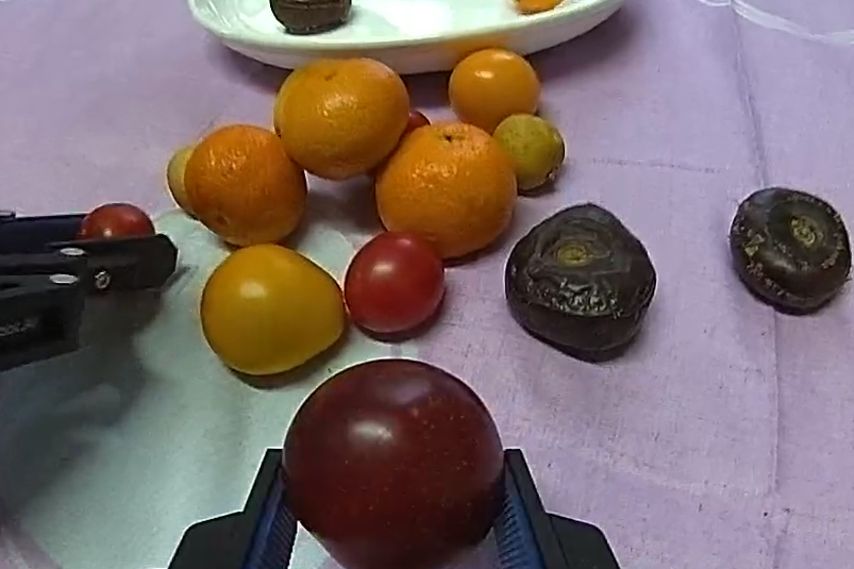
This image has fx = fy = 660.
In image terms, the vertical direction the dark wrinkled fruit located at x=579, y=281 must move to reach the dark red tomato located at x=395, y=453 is down.
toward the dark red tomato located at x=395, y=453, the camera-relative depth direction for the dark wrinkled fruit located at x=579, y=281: closer
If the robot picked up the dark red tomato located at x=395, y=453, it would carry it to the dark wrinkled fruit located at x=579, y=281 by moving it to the right in the frame.
